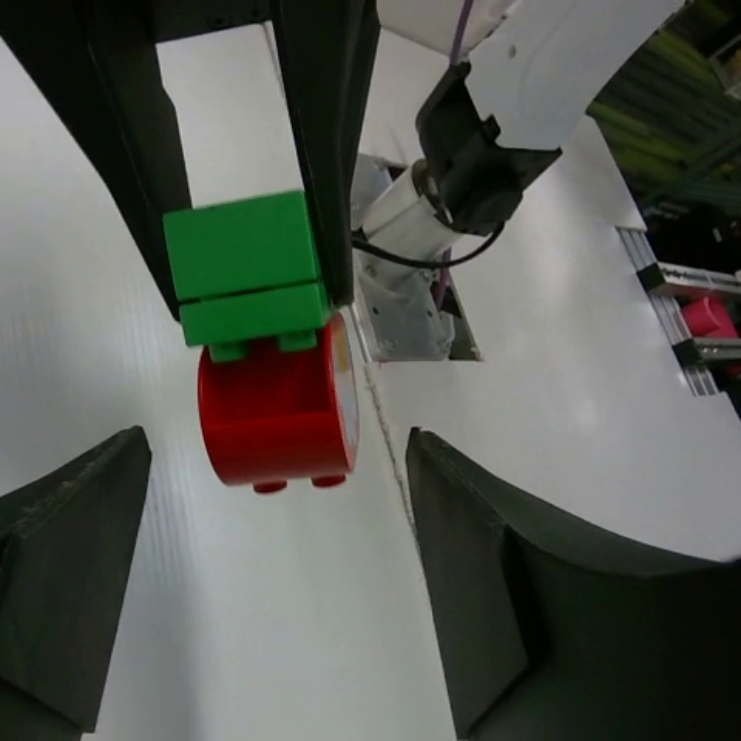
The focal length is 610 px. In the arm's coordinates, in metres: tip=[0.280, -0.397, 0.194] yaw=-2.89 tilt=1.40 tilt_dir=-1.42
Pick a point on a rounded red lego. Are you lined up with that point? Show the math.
Rounded red lego: pixel (274, 420)
Where the gripper would land if lowered straight down: (274, 446)
Gap right in the picture ≈ -0.006 m
Gap up in the picture ≈ 0.001 m
Picture right, in the arm's axes = (cos(yaw), sin(yaw)) = (cos(-2.89), sin(-2.89)) = (-0.969, -0.249)
Picture up, in the arm's axes = (-sin(yaw), cos(yaw)) = (0.249, -0.969)
Move = gap right × picture right + gap up × picture up = -0.006 × (-0.969, -0.249) + 0.001 × (0.249, -0.969) = (0.006, 0.001) m
Target = tip + move = (0.280, -0.397) + (0.006, 0.001) = (0.286, -0.396) m
Distance to move = √(0.006² + 0.001²) = 0.006 m
Lined up (within 0.02 m)? 0.006 < 0.02, so yes
